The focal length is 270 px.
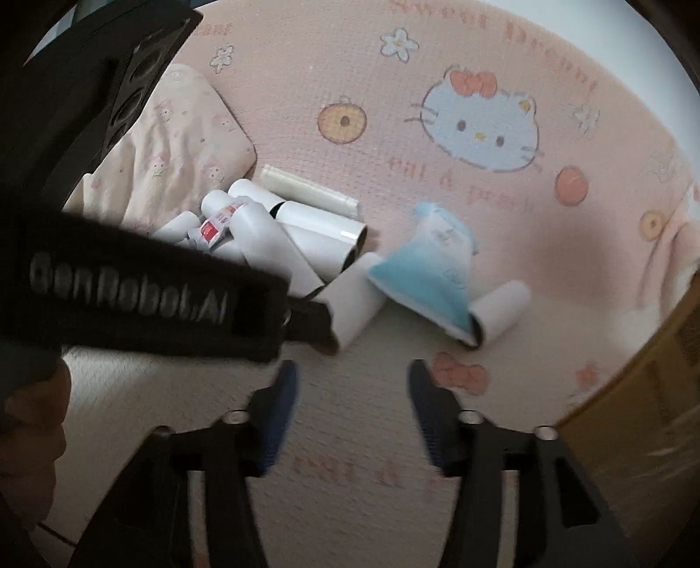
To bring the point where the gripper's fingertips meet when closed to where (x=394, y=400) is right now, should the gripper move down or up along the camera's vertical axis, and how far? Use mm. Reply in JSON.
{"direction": "down", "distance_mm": 37}

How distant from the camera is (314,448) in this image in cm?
14.3

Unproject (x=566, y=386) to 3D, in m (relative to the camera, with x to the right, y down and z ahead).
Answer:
(0.203, 0.087, 0.181)

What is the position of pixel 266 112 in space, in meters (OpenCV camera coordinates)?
(-0.121, -0.259, 0.309)

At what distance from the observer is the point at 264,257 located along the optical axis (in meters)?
0.206

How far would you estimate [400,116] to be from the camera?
0.282 metres

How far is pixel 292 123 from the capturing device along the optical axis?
0.309 meters

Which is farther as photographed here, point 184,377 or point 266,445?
point 184,377

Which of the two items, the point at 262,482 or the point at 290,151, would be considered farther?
the point at 290,151

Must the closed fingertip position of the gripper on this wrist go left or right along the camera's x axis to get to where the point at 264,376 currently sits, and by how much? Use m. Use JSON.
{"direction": "left", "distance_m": 0.061}

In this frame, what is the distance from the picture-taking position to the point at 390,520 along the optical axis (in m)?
0.113

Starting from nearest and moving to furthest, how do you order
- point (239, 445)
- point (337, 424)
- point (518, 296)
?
point (239, 445) < point (337, 424) < point (518, 296)

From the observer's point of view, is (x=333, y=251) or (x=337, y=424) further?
(x=333, y=251)

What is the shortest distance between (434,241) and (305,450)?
202 millimetres

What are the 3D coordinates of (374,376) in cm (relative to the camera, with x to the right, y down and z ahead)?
(1.7, 5.9, 18.5)

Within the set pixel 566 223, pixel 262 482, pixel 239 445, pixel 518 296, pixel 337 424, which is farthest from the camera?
pixel 566 223

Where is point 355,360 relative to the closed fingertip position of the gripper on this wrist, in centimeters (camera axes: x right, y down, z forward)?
(0.2, 1.3, 6.4)

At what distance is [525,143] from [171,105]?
0.490m

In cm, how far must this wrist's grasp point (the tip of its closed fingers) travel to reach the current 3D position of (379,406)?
5.9

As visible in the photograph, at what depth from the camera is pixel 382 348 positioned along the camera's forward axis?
0.205 metres

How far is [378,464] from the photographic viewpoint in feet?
0.459

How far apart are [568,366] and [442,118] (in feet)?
1.065

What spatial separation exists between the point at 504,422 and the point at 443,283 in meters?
0.123

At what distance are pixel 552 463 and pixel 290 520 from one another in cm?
13.2

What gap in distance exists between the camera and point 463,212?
1.064 ft

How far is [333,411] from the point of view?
16.3cm

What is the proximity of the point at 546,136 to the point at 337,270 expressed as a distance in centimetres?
35.6
